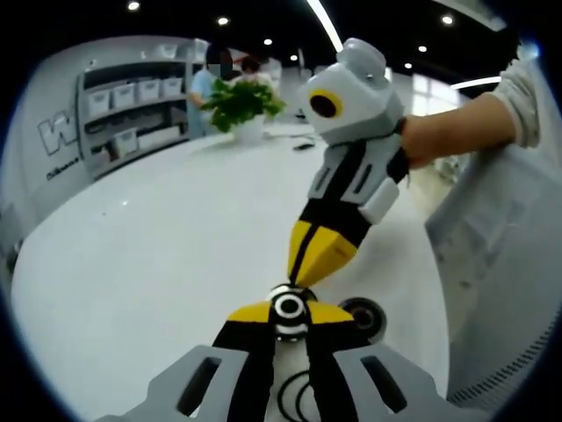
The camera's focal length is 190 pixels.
wheel pixel ... x=290, y=309
measured depth of the spot at pixel x=370, y=287 ... 15 cm.
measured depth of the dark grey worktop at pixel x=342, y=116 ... Can't see any dark grey worktop.
the spot at pixel x=185, y=234 range from camera ... 22 cm.
